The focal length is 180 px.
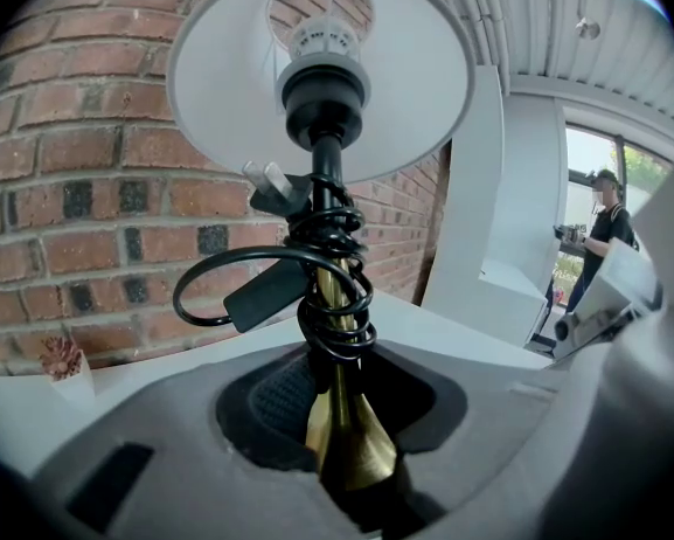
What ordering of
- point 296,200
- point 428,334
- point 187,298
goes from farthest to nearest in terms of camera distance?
point 428,334 → point 187,298 → point 296,200

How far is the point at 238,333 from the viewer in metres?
0.284

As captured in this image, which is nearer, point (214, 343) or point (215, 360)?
point (215, 360)

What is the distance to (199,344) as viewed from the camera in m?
0.237

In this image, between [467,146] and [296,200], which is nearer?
[296,200]

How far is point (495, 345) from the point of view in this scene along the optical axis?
1.021 feet

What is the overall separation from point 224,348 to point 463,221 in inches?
39.94

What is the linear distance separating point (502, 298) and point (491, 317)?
0.370ft

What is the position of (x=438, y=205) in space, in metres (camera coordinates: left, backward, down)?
(-0.593, -0.900, -0.372)

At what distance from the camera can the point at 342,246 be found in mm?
92

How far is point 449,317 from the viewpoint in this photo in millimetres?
866

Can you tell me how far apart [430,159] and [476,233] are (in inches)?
16.40

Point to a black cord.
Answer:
[314,264]

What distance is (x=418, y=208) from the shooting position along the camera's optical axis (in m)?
0.701

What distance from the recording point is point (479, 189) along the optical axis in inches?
25.86

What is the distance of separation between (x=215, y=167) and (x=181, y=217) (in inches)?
3.09

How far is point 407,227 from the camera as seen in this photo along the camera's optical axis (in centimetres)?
66.1

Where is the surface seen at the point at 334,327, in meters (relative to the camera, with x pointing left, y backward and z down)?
(0.001, -0.091, 0.030)
